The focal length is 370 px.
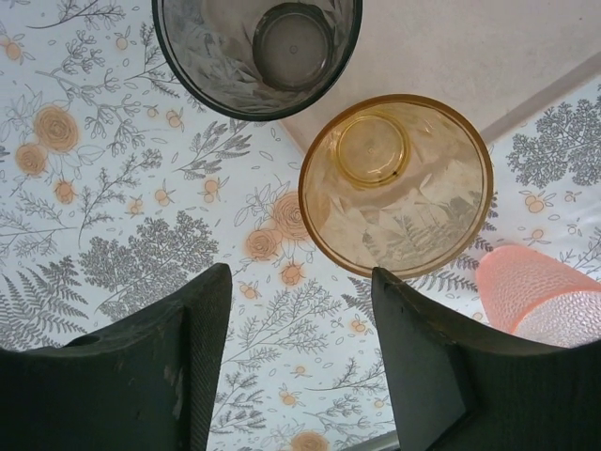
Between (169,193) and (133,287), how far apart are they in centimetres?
10.9

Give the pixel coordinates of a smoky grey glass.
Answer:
[258, 48]

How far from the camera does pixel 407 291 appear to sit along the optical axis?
110 millimetres

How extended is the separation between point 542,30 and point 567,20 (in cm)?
1.6

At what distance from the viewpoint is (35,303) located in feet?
1.252

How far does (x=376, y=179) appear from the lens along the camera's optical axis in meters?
0.294

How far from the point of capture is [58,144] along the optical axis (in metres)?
0.320

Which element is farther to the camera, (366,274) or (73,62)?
(73,62)

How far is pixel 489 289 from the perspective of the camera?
0.903 feet

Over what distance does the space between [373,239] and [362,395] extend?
0.242 meters

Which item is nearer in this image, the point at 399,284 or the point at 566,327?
the point at 399,284

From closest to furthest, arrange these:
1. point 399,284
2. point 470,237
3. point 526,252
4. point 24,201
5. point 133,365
point 133,365
point 399,284
point 470,237
point 526,252
point 24,201

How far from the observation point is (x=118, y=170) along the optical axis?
322 mm

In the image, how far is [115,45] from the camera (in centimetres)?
28.8

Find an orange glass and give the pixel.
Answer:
(394, 183)

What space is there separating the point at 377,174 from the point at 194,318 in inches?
8.89

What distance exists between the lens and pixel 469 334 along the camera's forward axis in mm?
78

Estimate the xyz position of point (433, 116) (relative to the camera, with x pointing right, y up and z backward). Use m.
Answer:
(0.058, 0.046, -0.155)

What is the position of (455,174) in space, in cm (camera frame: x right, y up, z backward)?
(8.0, 2.6, -18.4)
